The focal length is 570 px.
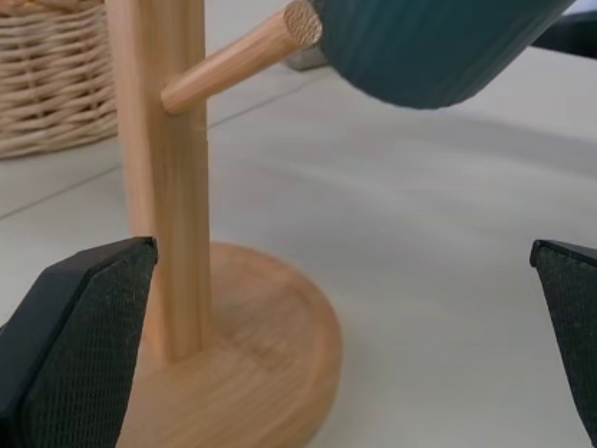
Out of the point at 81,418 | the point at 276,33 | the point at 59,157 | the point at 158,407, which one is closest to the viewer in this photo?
the point at 81,418

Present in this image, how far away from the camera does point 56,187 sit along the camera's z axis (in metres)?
0.324

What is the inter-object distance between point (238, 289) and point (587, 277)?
0.171m

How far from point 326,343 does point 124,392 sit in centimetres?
14.0

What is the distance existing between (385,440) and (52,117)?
0.271m

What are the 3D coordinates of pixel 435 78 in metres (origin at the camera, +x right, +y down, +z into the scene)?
(0.042, -0.044, 0.170)

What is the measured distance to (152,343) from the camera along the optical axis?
0.660ft

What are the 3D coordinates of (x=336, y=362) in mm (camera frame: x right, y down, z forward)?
(14, 52, 212)

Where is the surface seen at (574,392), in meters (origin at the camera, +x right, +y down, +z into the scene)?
(0.044, 0.027, 0.090)

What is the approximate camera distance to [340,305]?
25.4 centimetres

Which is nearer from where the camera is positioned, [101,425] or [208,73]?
[101,425]

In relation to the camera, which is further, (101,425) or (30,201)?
(30,201)

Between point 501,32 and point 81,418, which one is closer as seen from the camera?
point 81,418

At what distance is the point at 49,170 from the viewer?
0.339m

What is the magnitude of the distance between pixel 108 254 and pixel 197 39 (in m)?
0.082

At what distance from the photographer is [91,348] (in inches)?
2.88

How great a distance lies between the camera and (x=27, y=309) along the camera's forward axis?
6.9cm

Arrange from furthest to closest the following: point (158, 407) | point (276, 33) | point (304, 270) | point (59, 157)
point (59, 157) → point (304, 270) → point (158, 407) → point (276, 33)

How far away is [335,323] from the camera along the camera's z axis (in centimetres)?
22.8

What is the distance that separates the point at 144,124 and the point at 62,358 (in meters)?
0.098

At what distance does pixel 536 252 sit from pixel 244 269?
0.540 feet

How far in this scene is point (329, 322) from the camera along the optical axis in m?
0.228

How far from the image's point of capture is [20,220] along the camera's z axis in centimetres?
29.4
